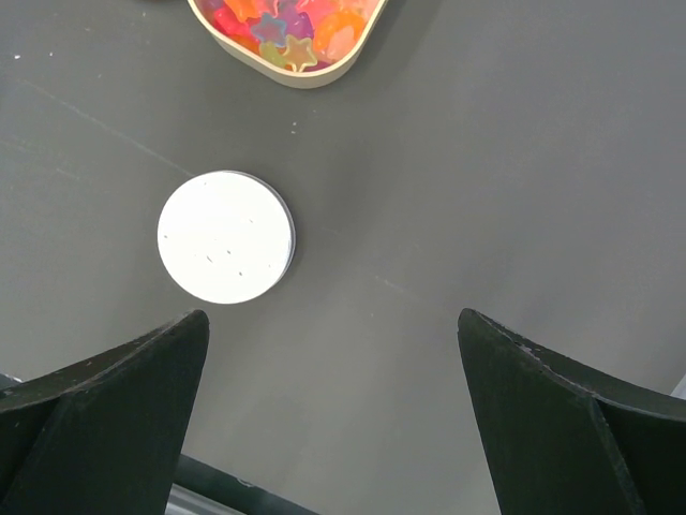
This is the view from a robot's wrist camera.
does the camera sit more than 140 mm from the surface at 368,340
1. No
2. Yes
2
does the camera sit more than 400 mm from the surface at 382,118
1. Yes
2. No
2
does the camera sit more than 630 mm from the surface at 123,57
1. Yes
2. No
2
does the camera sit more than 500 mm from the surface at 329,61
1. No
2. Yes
1
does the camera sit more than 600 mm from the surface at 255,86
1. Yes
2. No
2
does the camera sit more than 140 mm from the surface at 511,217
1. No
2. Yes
2
